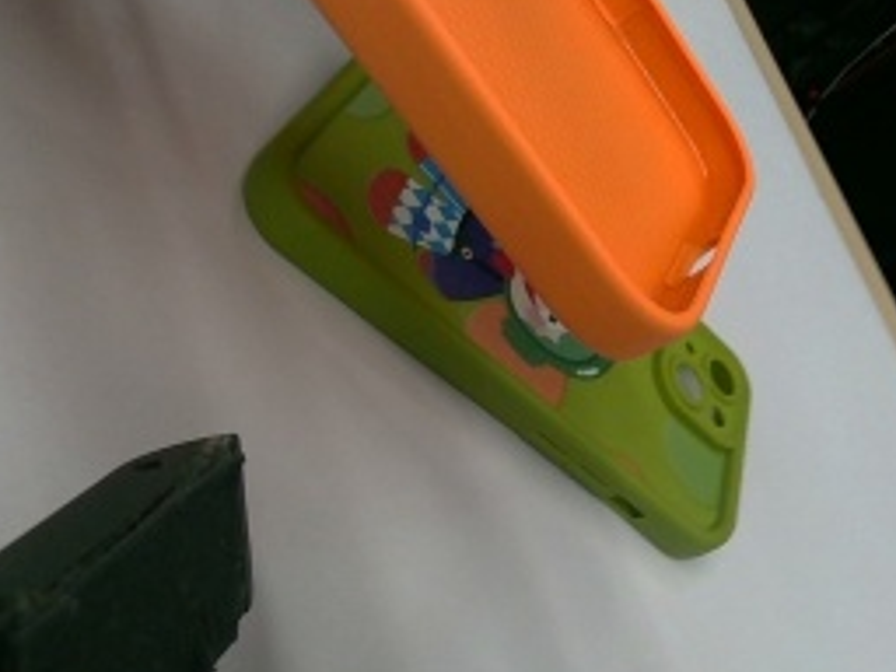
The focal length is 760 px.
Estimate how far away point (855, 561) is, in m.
0.273
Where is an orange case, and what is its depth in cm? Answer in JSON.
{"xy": [540, 78], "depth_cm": 12.8}
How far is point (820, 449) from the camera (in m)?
0.288
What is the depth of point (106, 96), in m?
0.148
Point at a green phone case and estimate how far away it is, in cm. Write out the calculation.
Position in the image: (638, 421)
Edge pixels: (288, 130), (738, 481)
Apparent size = √((738 − 288)² + (481 − 130)²) = 571 px
True size ≈ 14.9 cm
Depth = focal length × true size / apparent size = 760 × 14.9 / 571 = 19.8 cm
